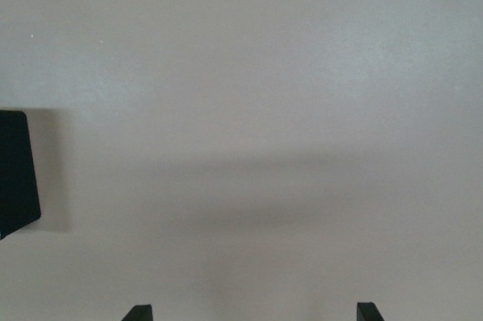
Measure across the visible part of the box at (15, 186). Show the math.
Actual size ≈ 22.8 cm
Edge pixels: (15, 111), (15, 231)
Size in pixels = 231 - 111 = 120 px
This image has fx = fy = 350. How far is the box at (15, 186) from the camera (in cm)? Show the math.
Depth = focal length · actual size / size in pixels = 350 · 22.8 / 120 = 66.5 cm
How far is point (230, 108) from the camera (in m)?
0.604
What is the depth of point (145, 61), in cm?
61.0
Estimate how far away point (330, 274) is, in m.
0.648
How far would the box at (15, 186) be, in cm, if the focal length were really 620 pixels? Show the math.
Depth = focal length · actual size / size in pixels = 620 · 22.8 / 120 = 117.8 cm
